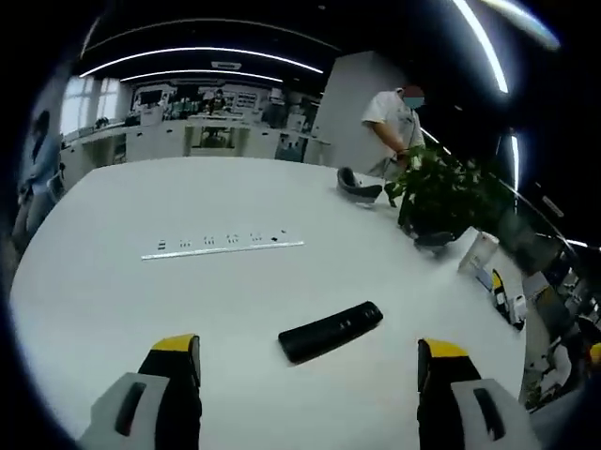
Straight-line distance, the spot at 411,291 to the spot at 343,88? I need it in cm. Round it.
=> Somewhere around 268 cm.
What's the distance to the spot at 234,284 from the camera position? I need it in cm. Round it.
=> 26 cm or so.
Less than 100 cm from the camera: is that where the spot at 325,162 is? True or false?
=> false
